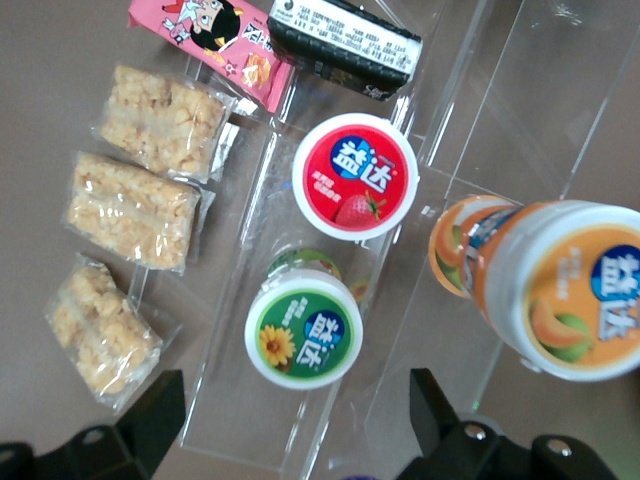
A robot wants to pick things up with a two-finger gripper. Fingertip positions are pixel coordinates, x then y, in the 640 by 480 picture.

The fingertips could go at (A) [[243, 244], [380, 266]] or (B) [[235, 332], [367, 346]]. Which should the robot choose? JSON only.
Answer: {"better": "B", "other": "slips"}

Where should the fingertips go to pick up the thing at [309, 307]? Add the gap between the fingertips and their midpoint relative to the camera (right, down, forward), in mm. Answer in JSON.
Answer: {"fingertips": [[233, 309], [377, 313]], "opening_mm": 77, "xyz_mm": [-10, 38, 206]}

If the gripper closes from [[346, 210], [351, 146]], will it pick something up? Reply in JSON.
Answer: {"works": false, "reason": "too_narrow"}

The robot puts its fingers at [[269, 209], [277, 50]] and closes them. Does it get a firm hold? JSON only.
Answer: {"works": false, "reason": "slips"}

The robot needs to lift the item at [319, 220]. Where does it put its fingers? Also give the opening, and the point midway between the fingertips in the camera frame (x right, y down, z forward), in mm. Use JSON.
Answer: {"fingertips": [[343, 253], [354, 100]], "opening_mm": 76, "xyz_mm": [12, -31, 195]}

